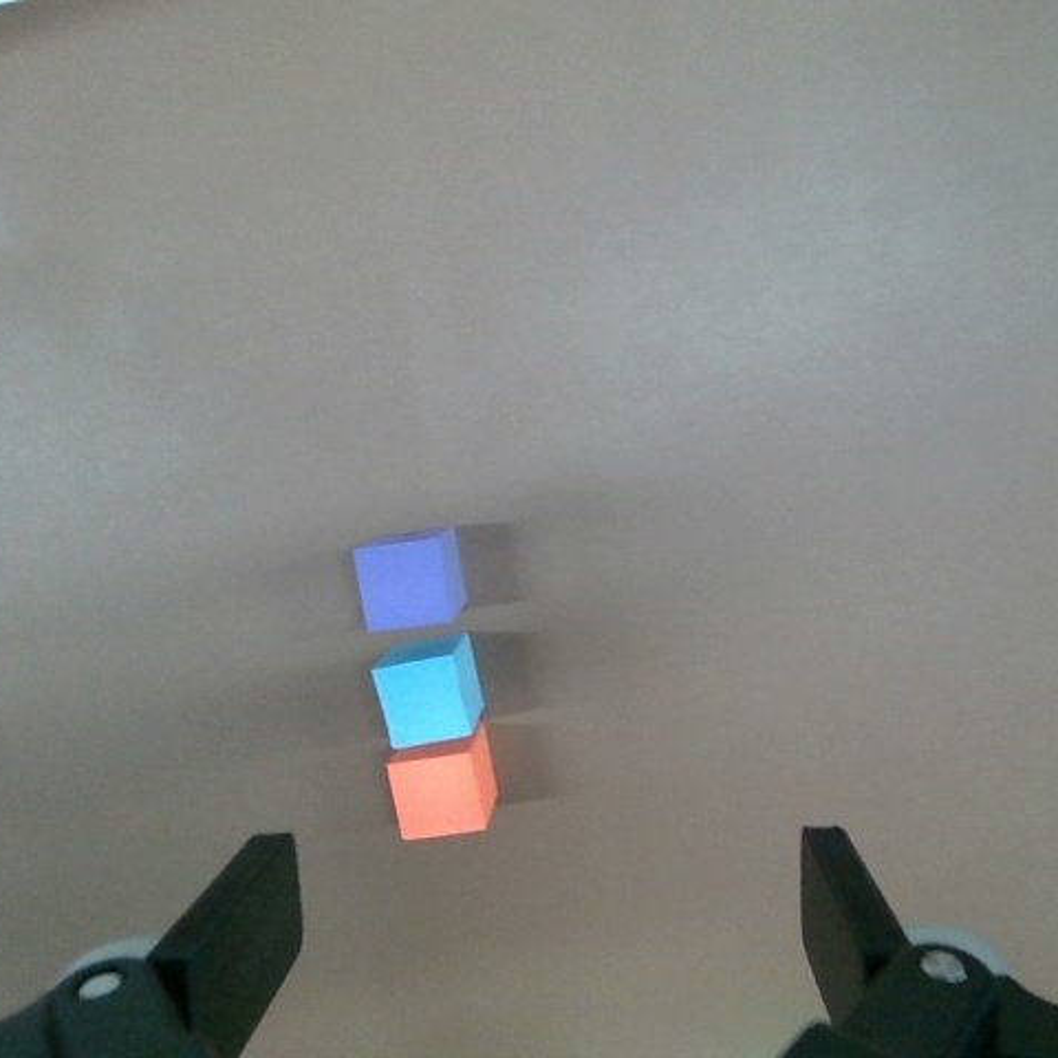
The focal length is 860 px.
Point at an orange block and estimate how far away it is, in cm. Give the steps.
Position in the image: (441, 783)
Endpoints: (434, 743), (455, 833)
Size in the image = √((455 − 434)² + (833 − 743)²) = 92 px
Real size ≈ 6.8 cm
Depth = focal length × real size ÷ size in the image = 860 × 6.8 ÷ 92 = 63.6 cm
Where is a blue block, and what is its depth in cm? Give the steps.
Position in the image: (428, 682)
Endpoints: (418, 641), (440, 740)
Size in the image = √((440 − 418)² + (740 − 641)²) = 101 px
Real size ≈ 7.5 cm
Depth = focal length × real size ÷ size in the image = 860 × 7.5 ÷ 101 = 63.9 cm
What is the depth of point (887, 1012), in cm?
9.6
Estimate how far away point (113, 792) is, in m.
0.688
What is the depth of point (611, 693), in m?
0.665
